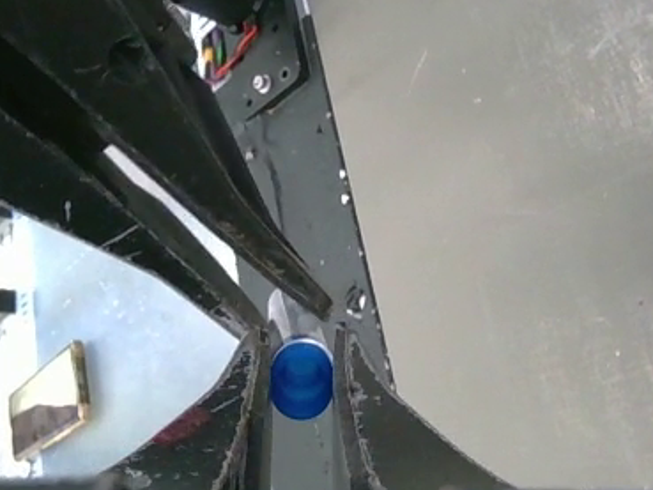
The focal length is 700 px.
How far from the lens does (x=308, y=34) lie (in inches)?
19.24

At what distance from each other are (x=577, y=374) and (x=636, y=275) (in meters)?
0.054

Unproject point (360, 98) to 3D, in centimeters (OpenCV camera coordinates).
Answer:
(2.2, -9.5, 44.8)

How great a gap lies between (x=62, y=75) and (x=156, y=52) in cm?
3.0

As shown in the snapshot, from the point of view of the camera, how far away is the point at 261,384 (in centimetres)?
11.1

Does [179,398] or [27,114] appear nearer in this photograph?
[27,114]

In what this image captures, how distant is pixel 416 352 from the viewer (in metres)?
0.393

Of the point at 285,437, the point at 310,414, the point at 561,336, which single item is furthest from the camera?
the point at 285,437

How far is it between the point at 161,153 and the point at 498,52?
0.279m

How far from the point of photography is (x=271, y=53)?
1.648ft

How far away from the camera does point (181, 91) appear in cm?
15.8

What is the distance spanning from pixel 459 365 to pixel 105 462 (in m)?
0.385

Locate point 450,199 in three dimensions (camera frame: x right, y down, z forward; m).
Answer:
(0.069, -0.026, 0.389)

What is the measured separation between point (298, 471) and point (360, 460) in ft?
1.247

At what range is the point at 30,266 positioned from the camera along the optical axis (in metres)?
0.777

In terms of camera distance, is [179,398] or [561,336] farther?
[179,398]

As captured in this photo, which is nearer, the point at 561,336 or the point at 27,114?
the point at 27,114

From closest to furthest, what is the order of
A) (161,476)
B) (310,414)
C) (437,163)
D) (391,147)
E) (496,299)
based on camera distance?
1. (161,476)
2. (310,414)
3. (496,299)
4. (437,163)
5. (391,147)

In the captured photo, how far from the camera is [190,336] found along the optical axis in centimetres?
54.4

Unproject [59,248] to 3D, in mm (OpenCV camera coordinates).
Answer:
(-282, 4, 730)

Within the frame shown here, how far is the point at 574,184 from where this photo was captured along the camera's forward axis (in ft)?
1.107

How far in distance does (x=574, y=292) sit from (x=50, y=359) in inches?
22.17

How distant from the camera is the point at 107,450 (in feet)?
2.018
